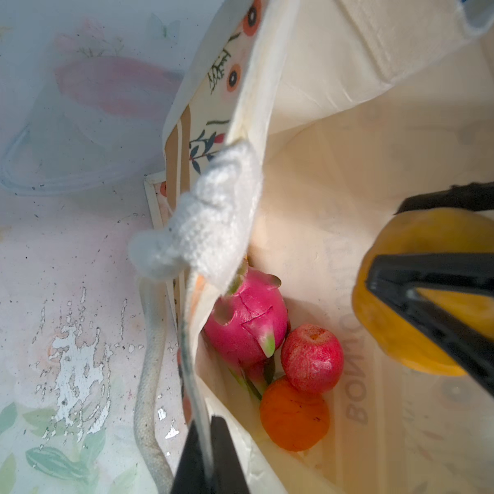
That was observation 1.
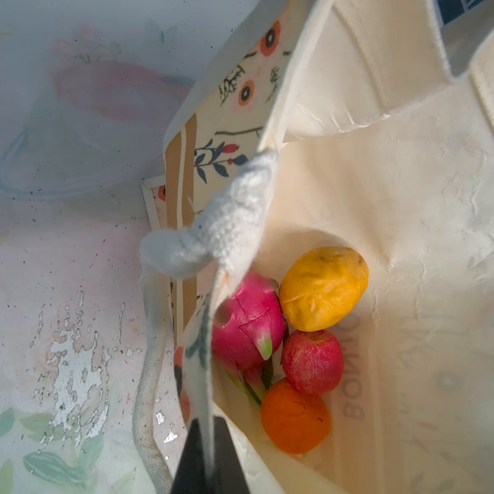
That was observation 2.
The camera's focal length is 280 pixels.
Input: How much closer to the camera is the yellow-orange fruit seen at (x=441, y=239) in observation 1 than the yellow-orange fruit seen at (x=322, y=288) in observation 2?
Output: 4.9 inches.
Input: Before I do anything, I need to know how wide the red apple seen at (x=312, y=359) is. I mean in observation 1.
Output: 2.1 inches.
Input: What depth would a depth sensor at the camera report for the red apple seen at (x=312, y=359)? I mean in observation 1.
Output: 9.2 inches.
